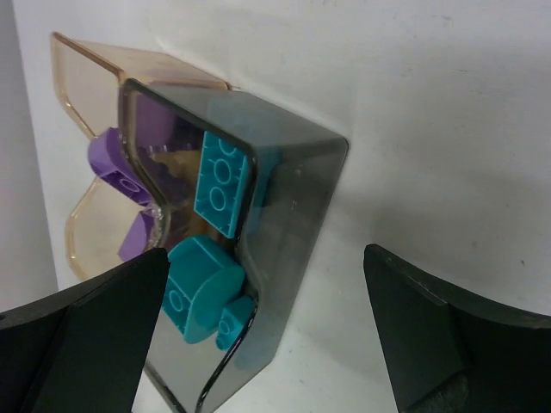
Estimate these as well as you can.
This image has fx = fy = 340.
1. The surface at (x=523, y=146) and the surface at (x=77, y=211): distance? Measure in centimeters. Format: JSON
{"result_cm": 26.6}
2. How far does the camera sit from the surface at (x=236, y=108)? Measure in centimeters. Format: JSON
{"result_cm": 14.2}
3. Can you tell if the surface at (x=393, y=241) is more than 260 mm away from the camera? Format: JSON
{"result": false}
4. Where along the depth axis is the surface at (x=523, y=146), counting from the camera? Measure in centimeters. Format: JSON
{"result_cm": 10.8}
